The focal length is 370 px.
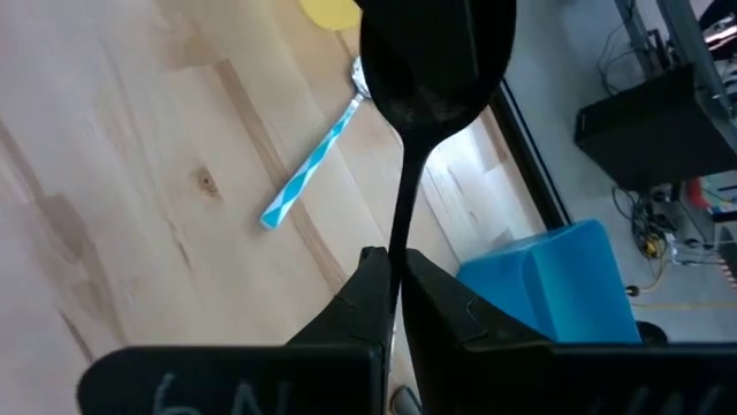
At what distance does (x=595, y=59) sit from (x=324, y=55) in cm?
287.9

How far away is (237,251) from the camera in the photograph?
0.212 metres

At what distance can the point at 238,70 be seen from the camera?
0.235 meters

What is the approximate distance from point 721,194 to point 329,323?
141.82 inches

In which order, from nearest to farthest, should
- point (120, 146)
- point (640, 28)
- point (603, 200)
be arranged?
1. point (120, 146)
2. point (603, 200)
3. point (640, 28)

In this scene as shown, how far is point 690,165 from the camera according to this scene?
200.0 centimetres

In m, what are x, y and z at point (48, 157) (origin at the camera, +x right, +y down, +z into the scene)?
(-0.149, -0.022, 0.175)

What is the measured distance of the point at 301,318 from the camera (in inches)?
8.81

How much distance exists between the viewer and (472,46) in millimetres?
86

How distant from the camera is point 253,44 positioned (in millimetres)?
245

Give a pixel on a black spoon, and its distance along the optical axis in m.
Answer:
(435, 58), 0.089 m

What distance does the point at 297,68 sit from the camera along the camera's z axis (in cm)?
25.9

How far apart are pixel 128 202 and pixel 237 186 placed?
0.183ft

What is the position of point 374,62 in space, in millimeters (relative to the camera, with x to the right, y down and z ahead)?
(2, -36, 94)

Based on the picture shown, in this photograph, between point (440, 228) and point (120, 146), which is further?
point (440, 228)

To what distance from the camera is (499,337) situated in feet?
0.201

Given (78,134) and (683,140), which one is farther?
(683,140)

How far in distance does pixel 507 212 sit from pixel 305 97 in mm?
212
